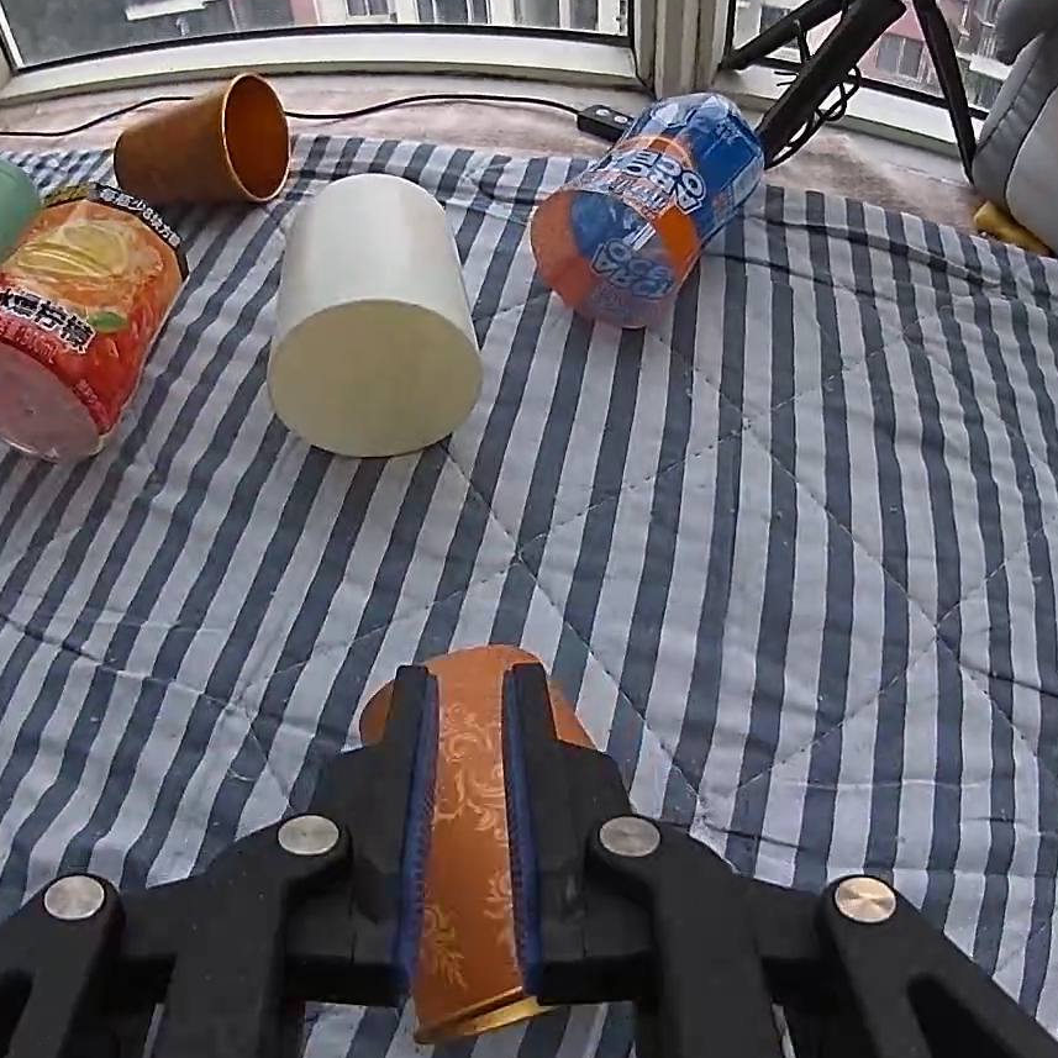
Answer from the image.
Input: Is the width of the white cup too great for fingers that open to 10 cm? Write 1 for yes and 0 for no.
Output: 0
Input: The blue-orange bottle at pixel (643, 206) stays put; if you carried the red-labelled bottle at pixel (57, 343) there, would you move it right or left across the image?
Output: Right.
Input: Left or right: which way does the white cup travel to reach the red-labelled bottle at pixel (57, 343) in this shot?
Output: Left.
